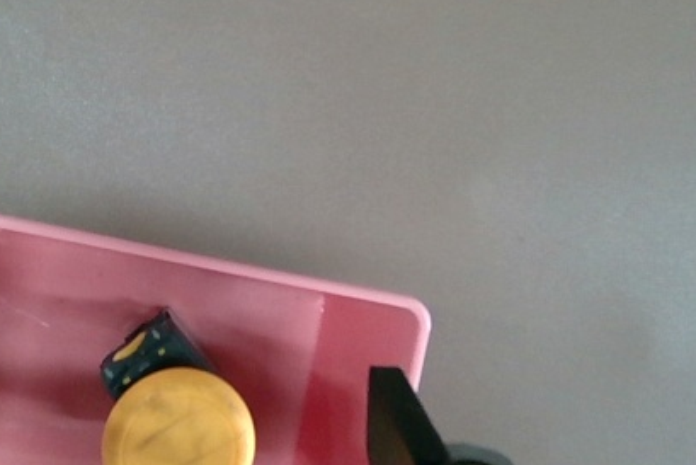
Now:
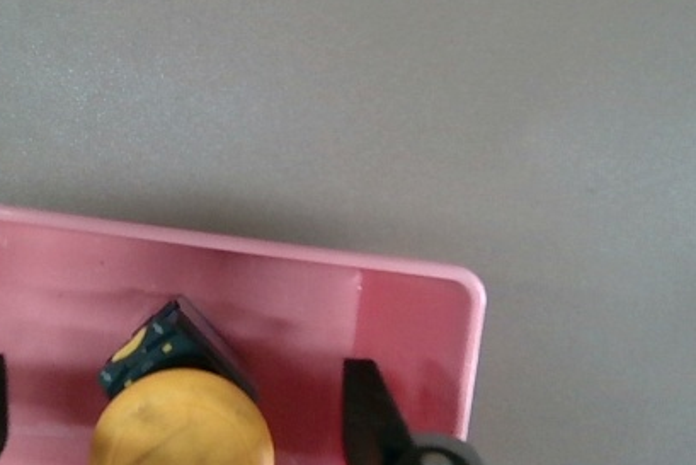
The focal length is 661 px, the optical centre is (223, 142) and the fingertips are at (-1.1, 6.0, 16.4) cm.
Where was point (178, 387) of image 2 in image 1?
[182, 382]
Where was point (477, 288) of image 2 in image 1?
[424, 316]
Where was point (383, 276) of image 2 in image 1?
[344, 301]
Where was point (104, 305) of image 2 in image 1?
[99, 311]
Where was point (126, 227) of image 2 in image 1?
[127, 244]
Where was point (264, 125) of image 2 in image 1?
[250, 163]
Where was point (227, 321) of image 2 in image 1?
[206, 330]
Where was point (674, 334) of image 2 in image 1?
[580, 365]
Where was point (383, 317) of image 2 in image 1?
[341, 336]
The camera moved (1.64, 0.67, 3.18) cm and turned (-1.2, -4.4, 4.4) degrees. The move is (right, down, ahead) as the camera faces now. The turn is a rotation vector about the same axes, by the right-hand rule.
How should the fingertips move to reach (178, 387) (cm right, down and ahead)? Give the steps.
In image 1: (182, 382)
Lens distortion: small
Without the rotation = (182, 382) rotated by (1.2, 4.4, -4.4) degrees = (251, 367)
Parallax in x = 251 - 178 = 73 px
Pixels from centre = 251 - 223 = 28 px
Depth = (focal length * move right - pixels from centre * move ahead) / parallax = (661 * 1.64 - 28 * 3.18) / 73 = (1084.04 - 89.04) / 73 = 995 / 73 = 13.6 cm
Right of the camera = (x - centre x) * depth / focal length = (178 - 223) * 13.6 / 661 = -0.9 cm
Down from the camera = (y - centre y) * depth / focal length = (387 - 142) * 13.6 / 661 = 5.0 cm
From the fingertips = (right, down, depth) - fingertips = (-0.9, 5.0, 13.6) - (-1.1, 6.0, 16.4) = (0.2, -1.0, -2.8) cm
Is that point where the fingertips would close? maybe
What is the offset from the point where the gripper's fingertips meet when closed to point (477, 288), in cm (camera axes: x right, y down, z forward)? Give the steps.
In image 1: (424, 316)
Lens distortion: small
Without the rotation = (424, 316) rotated by (1.2, 4.4, -4.4) degrees = (492, 288)
Parallax in x = 492 - 477 = 15 px
Pixels from centre = 492 - 223 = 269 px
Depth = (focal length * move right - pixels from centre * move ahead) / parallax = (661 * 1.64 - 269 * 3.18) / 15 = (1084.04 - 855.42) / 15 = 228.62 / 15 = 15.2 cm
Right of the camera = (x - centre x) * depth / focal length = (477 - 223) * 15.2 / 661 = 5.8 cm
Down from the camera = (y - centre y) * depth / focal length = (288 - 142) * 15.2 / 661 = 3.4 cm
From the fingertips = (right, down, depth) - fingertips = (5.8, 3.4, 15.2) - (-1.1, 6.0, 16.4) = (6.9, -2.6, -1.2) cm
Is that point where the fingertips would close? no
